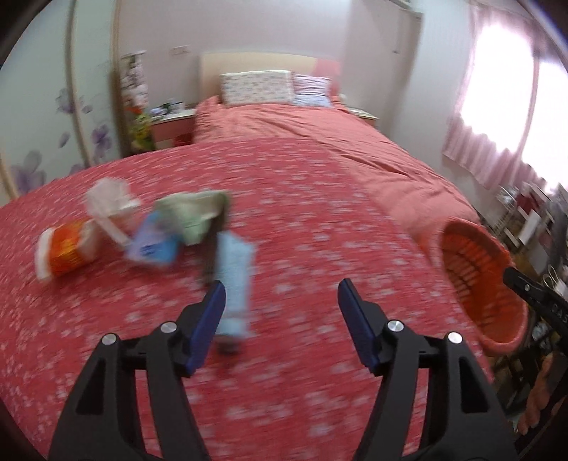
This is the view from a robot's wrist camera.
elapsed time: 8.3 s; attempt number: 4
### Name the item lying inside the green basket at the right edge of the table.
The basket is orange, not green.

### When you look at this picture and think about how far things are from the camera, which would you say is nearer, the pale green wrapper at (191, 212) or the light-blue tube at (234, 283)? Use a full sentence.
In this photo, of the pale green wrapper at (191, 212) and the light-blue tube at (234, 283), the one closer to the camera is the light-blue tube.

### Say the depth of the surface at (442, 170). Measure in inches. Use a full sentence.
The surface at (442, 170) lies at roughly 79.6 inches from the camera.

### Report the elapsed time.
8.3 s

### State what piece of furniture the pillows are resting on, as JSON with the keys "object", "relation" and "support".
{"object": "pillows", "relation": "on", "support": "bed"}

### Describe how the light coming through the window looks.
Bright and overexposed

